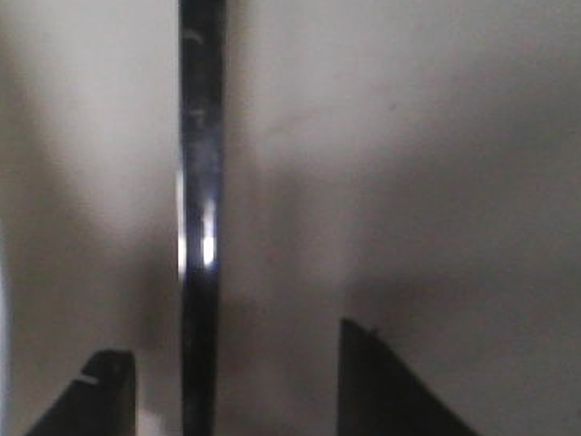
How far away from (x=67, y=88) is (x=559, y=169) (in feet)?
0.253

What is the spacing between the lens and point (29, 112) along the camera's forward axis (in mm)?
123

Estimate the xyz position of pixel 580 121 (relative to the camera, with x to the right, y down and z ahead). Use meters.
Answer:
(0.043, -0.014, 0.121)

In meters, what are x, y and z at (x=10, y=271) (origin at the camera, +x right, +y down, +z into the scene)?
(-0.047, 0.009, 0.130)

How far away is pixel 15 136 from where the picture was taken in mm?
124

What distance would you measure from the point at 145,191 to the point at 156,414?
0.129ft

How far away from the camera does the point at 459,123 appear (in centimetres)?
12.2

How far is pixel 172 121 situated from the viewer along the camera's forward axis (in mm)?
123

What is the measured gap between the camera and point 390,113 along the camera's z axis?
12.2 cm

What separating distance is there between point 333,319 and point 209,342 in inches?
0.83

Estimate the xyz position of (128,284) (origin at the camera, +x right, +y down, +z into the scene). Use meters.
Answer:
(-0.027, 0.011, 0.130)

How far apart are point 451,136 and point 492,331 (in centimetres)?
3.2

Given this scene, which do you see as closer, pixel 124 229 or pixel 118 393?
pixel 118 393

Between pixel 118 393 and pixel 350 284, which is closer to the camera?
pixel 118 393

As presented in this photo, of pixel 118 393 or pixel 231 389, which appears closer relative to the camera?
pixel 118 393

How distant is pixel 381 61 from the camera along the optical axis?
120 mm

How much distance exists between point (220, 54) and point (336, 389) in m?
0.059

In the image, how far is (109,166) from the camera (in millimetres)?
125

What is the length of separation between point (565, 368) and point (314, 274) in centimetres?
4.2

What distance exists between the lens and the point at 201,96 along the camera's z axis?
12.1 centimetres

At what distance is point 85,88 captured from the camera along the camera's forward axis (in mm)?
122
